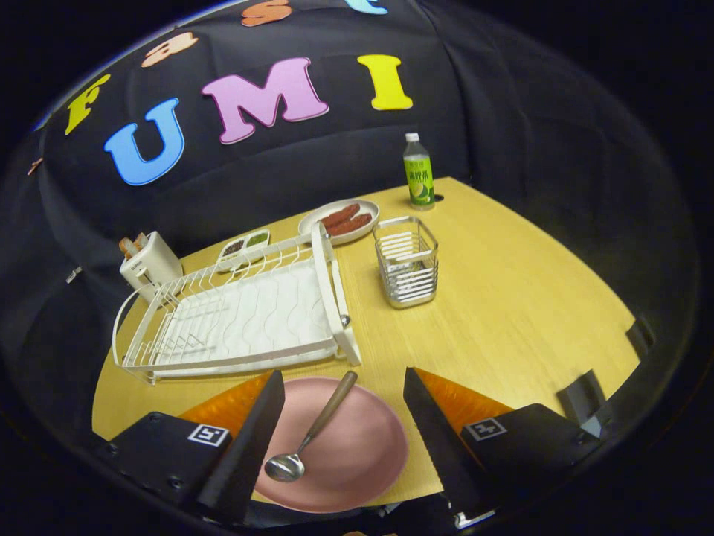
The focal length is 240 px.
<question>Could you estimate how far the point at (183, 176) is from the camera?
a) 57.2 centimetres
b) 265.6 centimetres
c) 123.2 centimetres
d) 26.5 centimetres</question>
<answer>a</answer>
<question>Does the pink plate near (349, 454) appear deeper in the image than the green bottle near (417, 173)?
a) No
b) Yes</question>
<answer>a</answer>
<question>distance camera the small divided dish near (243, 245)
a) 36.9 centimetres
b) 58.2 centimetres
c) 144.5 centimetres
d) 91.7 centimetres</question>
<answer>b</answer>
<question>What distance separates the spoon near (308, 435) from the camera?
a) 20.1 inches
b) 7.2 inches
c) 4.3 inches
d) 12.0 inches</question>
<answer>b</answer>
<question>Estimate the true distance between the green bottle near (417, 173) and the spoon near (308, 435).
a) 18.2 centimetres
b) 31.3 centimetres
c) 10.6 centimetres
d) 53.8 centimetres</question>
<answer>d</answer>
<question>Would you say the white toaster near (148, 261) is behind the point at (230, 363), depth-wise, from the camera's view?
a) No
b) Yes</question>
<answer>b</answer>
